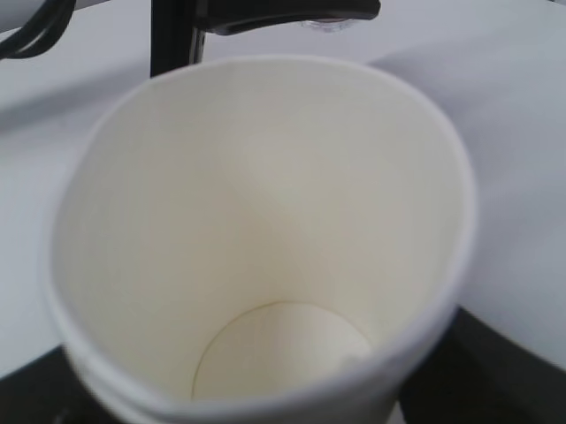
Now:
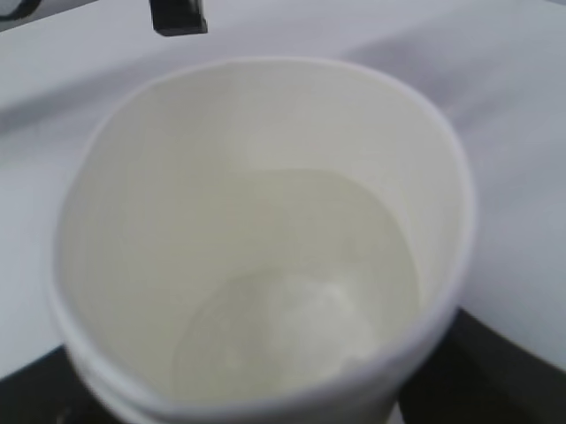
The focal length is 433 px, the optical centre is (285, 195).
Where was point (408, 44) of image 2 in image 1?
[432, 48]
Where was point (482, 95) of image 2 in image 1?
[508, 102]
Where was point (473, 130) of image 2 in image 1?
[498, 136]
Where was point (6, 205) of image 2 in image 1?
[30, 195]
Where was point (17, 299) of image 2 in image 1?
[39, 288]
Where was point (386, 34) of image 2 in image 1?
[411, 37]
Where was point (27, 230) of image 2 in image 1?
[50, 220]
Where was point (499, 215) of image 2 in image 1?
[524, 223]
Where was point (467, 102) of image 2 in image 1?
[492, 109]
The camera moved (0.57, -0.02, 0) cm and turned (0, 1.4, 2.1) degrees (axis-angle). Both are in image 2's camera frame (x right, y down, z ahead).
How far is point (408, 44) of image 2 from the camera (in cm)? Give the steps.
Same point in image 1: (432, 48)
Lens distortion: small
Without the rotation = (432, 48) rotated by (0, -1.4, -2.1) degrees = (415, 44)
Shift in x = 415 − 408 = 7 px, too small to triangulate
Estimated depth ≈ 36.6 cm
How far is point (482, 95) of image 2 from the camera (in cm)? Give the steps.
Same point in image 1: (508, 102)
Lens distortion: small
Without the rotation = (508, 102) rotated by (0, -1.4, -2.1) degrees = (491, 95)
Shift in x = 491 − 482 = 9 px, too small to triangulate
Estimated depth ≈ 29.2 cm
